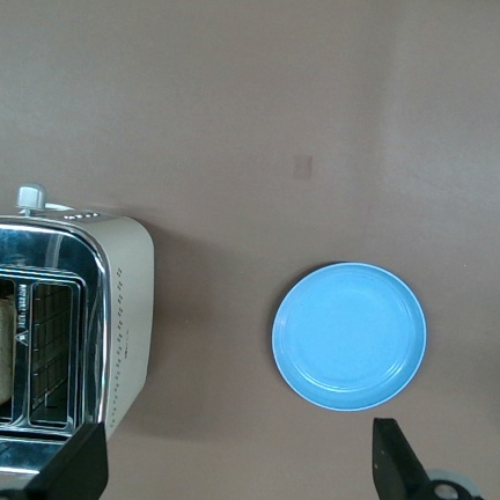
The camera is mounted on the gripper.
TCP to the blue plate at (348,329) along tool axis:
42.4 cm
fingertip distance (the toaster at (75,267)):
29.3 cm
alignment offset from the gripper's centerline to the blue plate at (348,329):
right 11.2 cm, down 6.9 cm
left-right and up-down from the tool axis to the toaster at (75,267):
left 16.5 cm, up 3.3 cm
